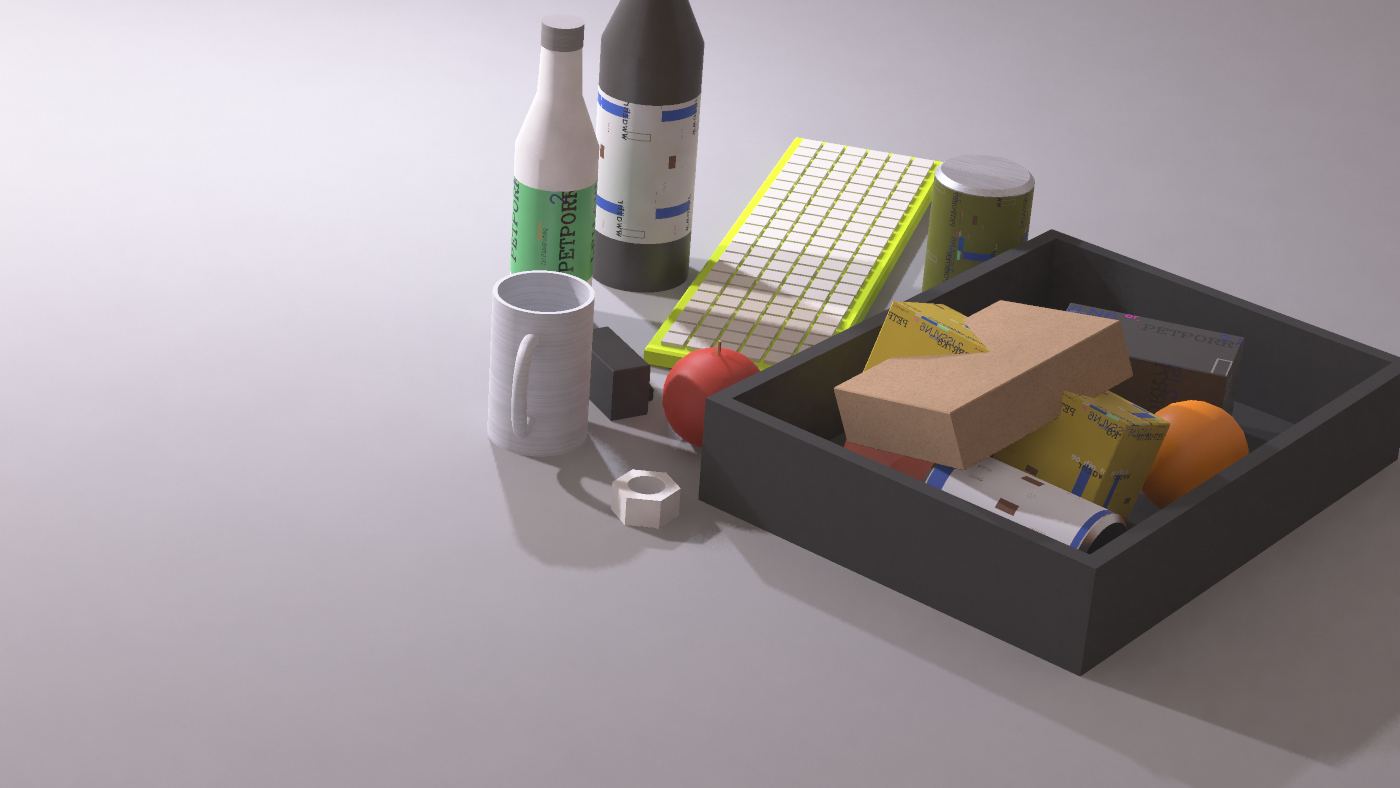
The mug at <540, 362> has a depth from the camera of 1.98 m.
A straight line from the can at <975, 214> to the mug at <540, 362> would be 0.39 m long.
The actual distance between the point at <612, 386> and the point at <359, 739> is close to 0.43 m.
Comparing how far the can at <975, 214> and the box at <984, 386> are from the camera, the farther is the can.
